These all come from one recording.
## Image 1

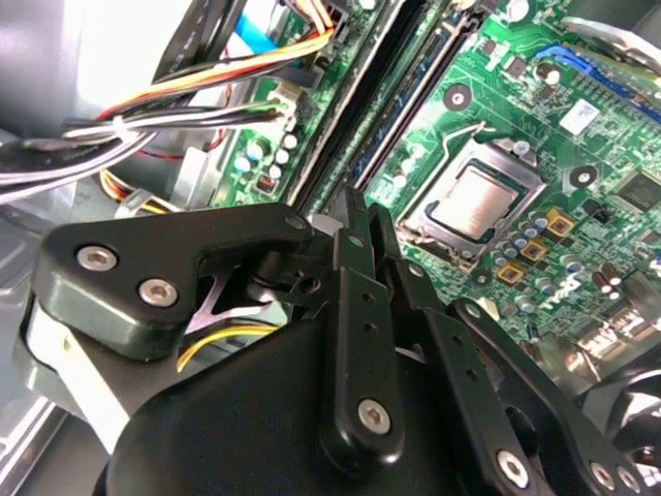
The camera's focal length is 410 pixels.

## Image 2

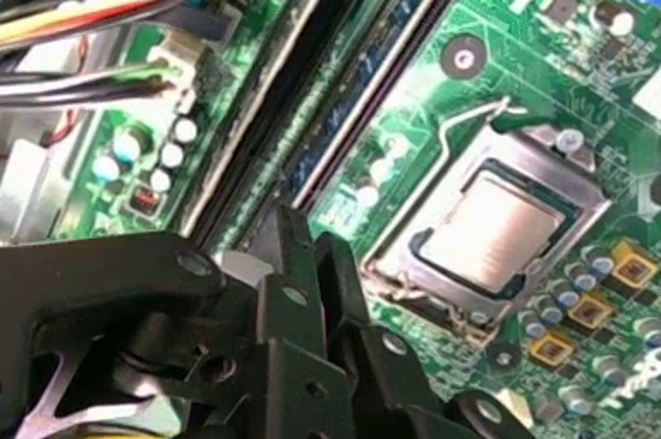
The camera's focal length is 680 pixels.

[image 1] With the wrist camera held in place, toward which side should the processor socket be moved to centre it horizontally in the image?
left
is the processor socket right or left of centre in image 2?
right
